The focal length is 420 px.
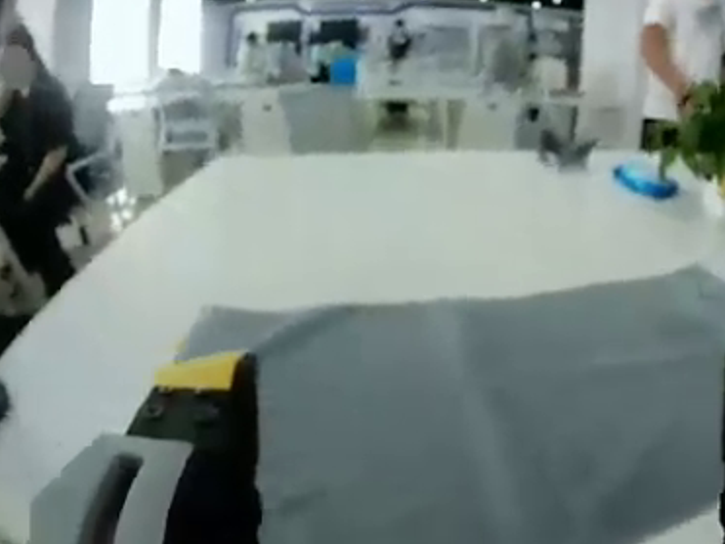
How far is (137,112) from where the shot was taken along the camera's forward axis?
2.553 m

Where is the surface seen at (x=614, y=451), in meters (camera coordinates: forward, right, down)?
(0.281, 0.193, 0.163)

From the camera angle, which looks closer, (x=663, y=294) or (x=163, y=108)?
(x=663, y=294)

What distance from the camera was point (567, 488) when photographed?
264 millimetres

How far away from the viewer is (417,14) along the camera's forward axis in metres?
4.888

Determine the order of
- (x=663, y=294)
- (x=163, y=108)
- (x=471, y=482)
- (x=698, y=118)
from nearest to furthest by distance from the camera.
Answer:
1. (x=471, y=482)
2. (x=663, y=294)
3. (x=698, y=118)
4. (x=163, y=108)

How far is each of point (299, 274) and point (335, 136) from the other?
51.54 inches

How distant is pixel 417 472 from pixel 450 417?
67 millimetres

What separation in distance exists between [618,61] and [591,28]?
0.644 meters

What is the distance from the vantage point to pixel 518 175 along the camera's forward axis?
96.6 cm

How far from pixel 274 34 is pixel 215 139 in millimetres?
3122

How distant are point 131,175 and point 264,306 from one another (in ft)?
9.410

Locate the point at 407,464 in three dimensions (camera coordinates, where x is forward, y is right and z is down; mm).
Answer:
(314, 26, 158)

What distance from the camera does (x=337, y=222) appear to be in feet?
2.520

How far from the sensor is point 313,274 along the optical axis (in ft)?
1.971

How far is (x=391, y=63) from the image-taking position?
3.000m

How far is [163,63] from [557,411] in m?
5.807

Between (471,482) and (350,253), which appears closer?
(471,482)

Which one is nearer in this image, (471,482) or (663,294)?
(471,482)

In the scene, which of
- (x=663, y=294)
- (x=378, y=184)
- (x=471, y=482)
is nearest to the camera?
(x=471, y=482)

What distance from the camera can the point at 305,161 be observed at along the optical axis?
1.177 metres

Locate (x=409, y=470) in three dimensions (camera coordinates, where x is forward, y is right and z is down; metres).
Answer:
(0.308, 0.026, 0.160)

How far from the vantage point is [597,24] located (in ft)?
9.336
